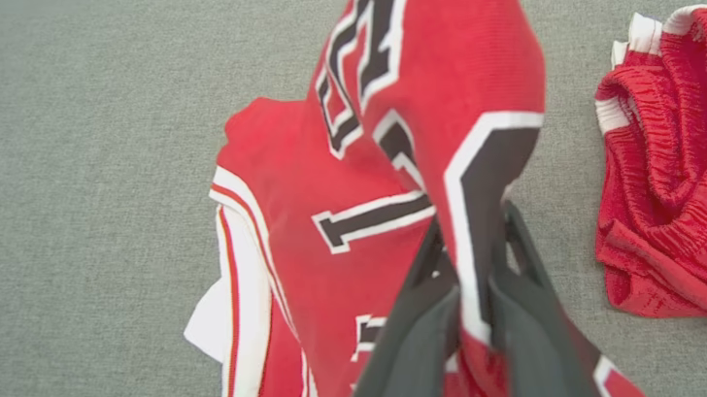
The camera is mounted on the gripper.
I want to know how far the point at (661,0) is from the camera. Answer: 25.2 cm.
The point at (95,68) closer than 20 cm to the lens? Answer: Nope.
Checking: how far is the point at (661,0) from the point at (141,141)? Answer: 33.2 cm.
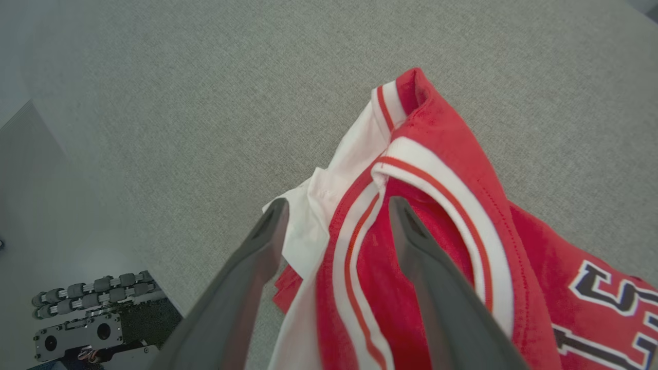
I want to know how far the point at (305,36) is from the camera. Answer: 21.3 cm.
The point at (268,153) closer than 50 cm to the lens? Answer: Yep.
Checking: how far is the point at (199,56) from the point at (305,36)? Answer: 9.7 cm.
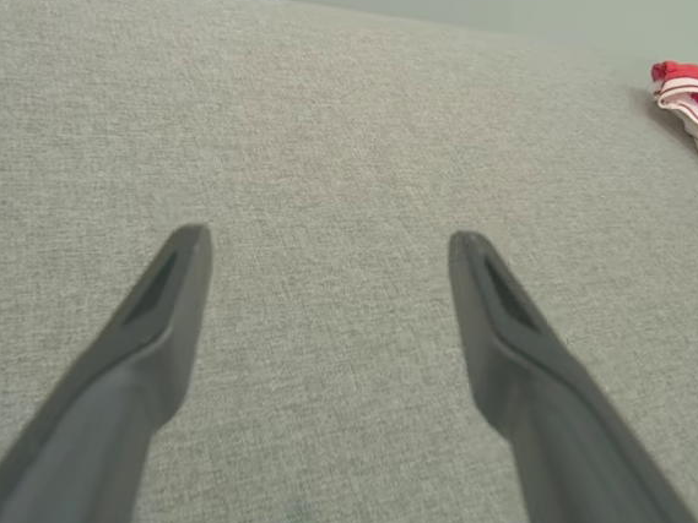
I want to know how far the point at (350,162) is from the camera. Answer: 25.7 cm.
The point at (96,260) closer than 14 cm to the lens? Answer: Nope.
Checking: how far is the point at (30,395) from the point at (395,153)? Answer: 18.3 cm.
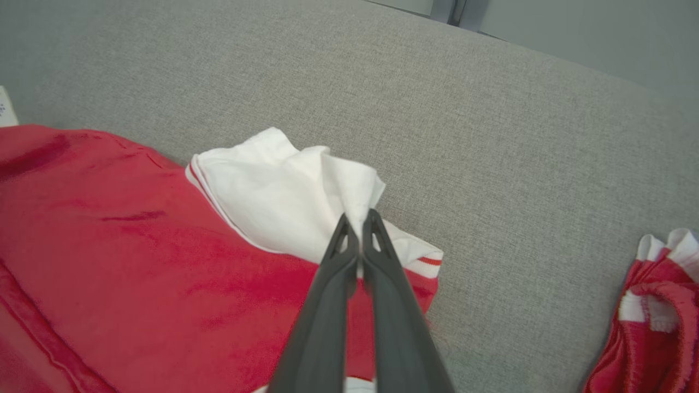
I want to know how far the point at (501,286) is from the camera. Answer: 17.7 cm.
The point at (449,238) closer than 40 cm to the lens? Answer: Yep.
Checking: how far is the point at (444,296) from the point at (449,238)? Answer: 3.9 cm.
